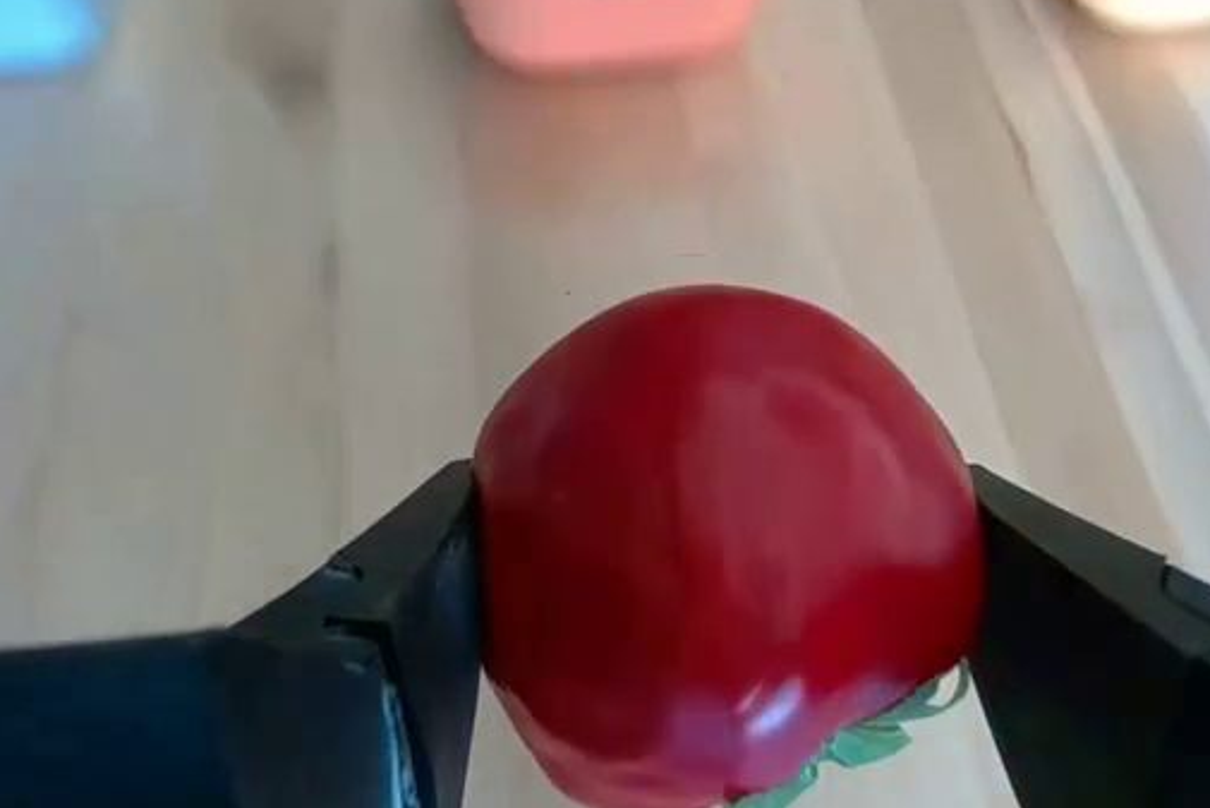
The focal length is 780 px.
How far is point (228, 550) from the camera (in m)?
0.241
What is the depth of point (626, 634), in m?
0.075
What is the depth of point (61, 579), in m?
0.233
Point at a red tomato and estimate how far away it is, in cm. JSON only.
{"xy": [734, 538], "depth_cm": 7.5}
